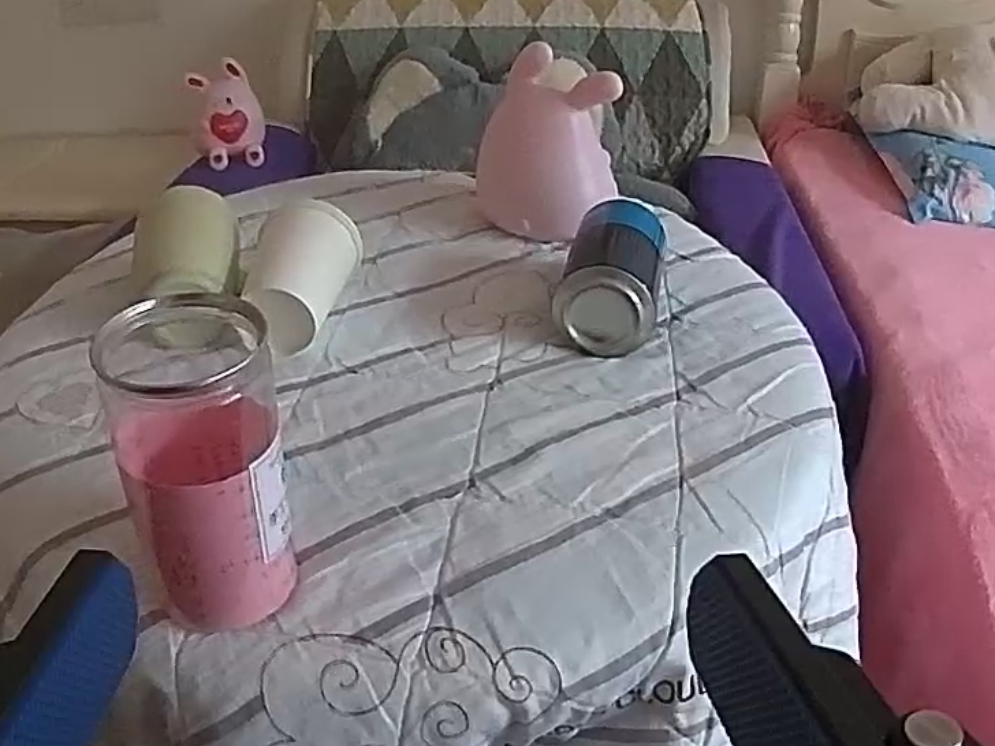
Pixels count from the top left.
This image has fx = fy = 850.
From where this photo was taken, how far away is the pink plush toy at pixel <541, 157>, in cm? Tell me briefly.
Depth: 62.6 centimeters.

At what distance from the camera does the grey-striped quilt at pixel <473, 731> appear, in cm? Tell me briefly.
About 33.1 centimeters from the camera.

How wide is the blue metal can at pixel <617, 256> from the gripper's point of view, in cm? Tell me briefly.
Probably around 6.0 centimeters.

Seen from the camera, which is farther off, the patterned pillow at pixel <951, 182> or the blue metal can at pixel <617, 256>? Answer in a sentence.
The patterned pillow is deeper.

